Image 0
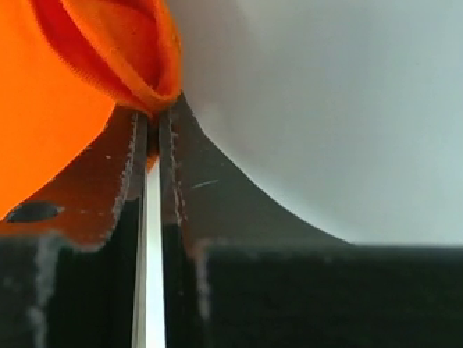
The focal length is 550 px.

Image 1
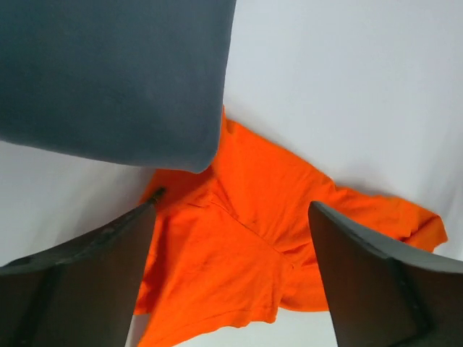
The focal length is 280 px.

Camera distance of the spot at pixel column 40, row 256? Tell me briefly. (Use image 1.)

Its depth is about 0.079 metres.

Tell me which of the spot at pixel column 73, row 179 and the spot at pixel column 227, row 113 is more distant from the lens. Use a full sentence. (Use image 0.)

The spot at pixel column 227, row 113 is the more distant one.

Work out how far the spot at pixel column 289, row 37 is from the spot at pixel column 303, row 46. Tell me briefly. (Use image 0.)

roughly 0.005 metres

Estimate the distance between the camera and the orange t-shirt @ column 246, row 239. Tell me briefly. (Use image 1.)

That's 0.292 metres.

